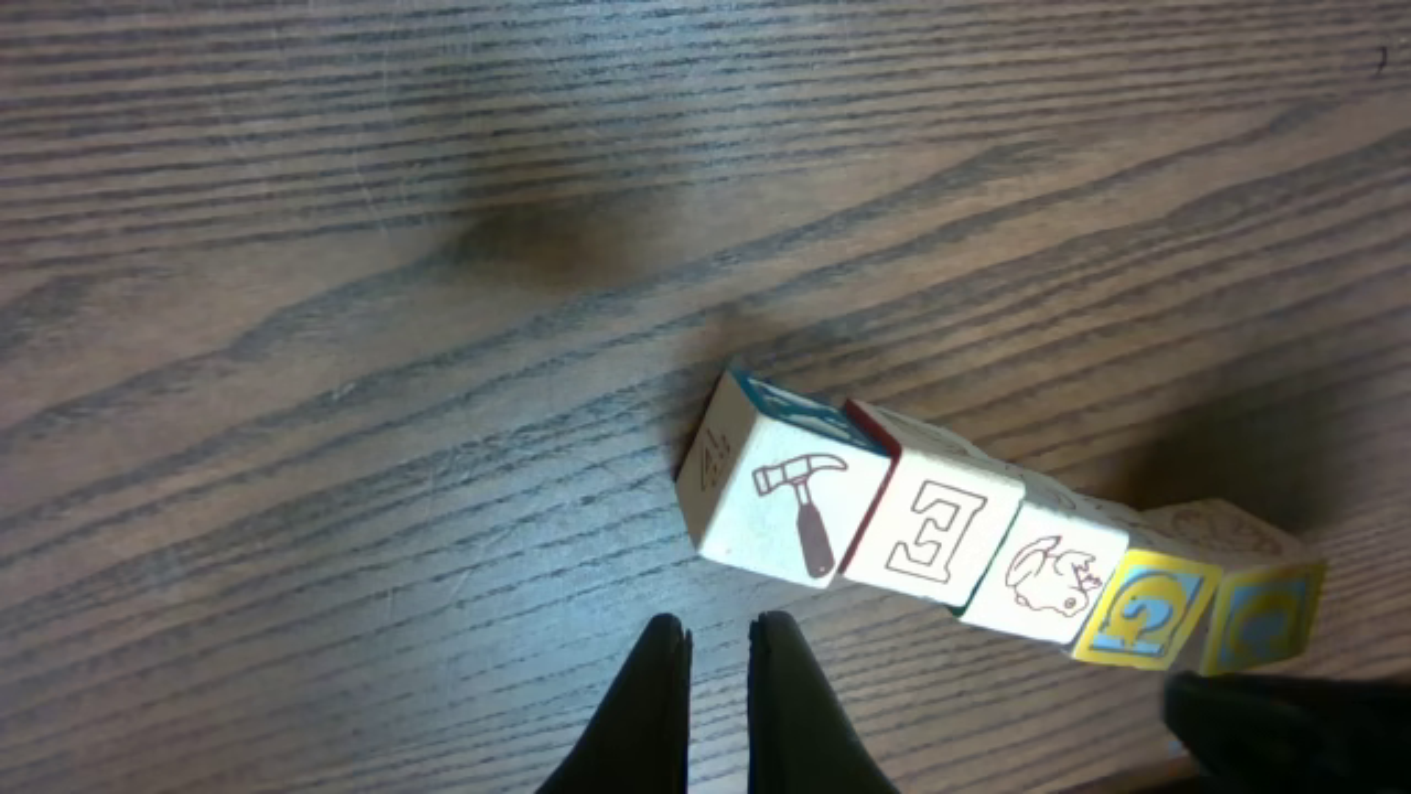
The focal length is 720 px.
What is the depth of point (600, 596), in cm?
16.8
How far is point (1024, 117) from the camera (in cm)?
14.8
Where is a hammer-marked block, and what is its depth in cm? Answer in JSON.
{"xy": [781, 475], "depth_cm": 13.1}
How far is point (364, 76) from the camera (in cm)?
12.4
